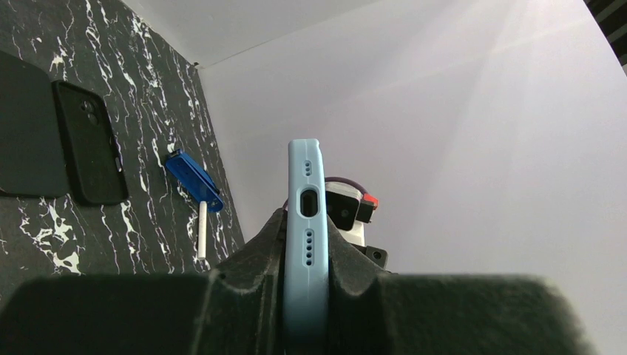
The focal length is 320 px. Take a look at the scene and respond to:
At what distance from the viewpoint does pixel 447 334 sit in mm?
30

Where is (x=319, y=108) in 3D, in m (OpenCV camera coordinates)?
(0.030, -0.191, 0.848)

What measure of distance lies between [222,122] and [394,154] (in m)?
0.47

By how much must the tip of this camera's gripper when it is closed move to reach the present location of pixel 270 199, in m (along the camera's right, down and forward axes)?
(-0.094, 0.031, 0.691)

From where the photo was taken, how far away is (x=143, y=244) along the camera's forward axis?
432 millimetres

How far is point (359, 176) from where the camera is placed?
812 mm

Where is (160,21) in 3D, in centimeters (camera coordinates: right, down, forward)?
(-32.4, -35.2, 69.8)

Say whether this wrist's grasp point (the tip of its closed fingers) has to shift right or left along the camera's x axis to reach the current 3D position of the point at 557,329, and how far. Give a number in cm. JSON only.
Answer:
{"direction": "right", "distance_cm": 2.6}

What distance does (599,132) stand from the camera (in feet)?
2.38

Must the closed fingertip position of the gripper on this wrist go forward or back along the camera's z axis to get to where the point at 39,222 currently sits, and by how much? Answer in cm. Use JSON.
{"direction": "forward", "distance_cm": 14.9}

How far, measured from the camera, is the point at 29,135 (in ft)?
1.02

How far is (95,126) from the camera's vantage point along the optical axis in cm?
40.7

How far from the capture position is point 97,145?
1.311 feet

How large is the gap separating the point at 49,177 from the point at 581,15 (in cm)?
109.8

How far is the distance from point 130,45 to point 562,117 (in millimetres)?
936

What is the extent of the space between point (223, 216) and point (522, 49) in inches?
32.42

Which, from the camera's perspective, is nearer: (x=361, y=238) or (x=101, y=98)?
(x=361, y=238)

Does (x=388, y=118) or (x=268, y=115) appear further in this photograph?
(x=268, y=115)

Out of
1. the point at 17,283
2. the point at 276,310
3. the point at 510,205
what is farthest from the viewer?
the point at 510,205

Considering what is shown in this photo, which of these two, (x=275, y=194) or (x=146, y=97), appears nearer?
(x=146, y=97)

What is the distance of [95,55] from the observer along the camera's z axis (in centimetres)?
46.1

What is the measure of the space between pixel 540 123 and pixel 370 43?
456mm

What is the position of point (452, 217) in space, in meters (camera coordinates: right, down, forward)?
(0.347, 0.089, 0.762)

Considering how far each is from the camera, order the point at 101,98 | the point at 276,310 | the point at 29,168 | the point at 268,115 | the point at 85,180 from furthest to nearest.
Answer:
the point at 268,115 → the point at 101,98 → the point at 85,180 → the point at 29,168 → the point at 276,310

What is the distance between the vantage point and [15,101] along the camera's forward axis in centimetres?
30.8

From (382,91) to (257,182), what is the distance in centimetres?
40.3

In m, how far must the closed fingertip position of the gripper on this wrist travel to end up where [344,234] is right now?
0.20
